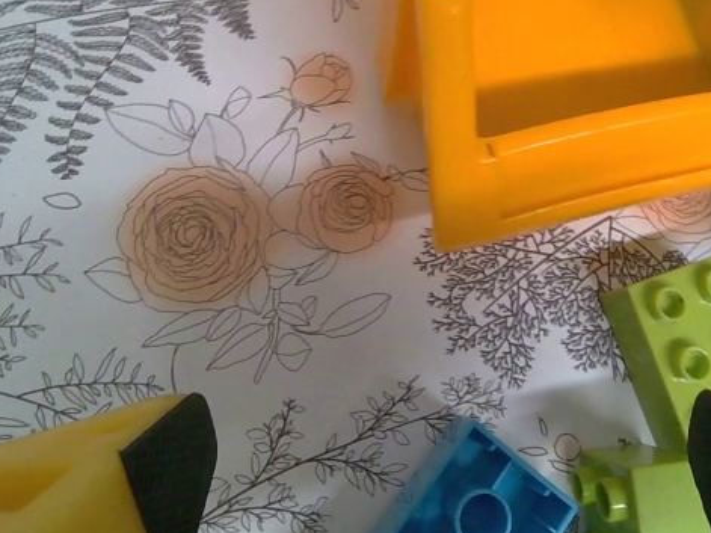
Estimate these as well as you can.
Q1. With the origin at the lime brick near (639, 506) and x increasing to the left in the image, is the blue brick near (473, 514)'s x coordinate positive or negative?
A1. positive

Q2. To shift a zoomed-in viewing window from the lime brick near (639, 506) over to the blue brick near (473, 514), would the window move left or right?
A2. left

